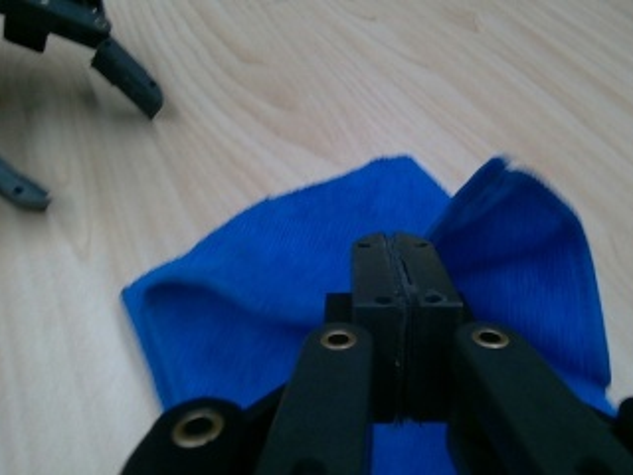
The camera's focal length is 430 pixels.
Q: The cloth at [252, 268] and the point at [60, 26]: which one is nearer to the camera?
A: The cloth at [252, 268] is closest.
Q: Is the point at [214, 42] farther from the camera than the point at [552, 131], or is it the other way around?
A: Farther: the point at [214, 42]
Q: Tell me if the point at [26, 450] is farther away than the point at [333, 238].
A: No.
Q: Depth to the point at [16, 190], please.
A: Its depth is about 201 mm.
